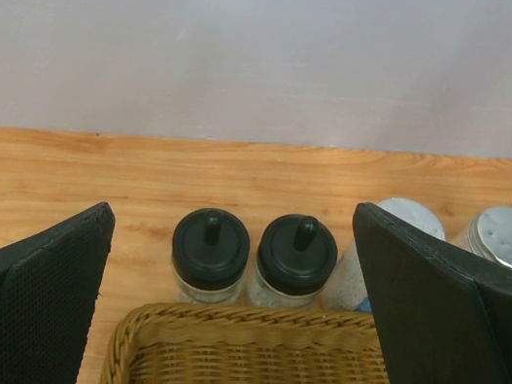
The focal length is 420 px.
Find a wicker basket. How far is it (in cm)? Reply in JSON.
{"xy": [180, 342], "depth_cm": 37.0}
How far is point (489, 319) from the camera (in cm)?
7.3
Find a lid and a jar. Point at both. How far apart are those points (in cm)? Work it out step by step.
Lid: pixel (297, 247), depth ≈ 32.3 cm
Jar: pixel (506, 237), depth ≈ 30.4 cm
Gap across the image ≈ 15.1 cm
Depth gap = 32.3 - 30.4 = 1.9 cm
Total distance = √(gap across the image² + depth gap²) = √(15.1² + 1.9²) = 15.2 cm
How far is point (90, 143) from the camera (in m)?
0.52
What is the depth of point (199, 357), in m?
0.37
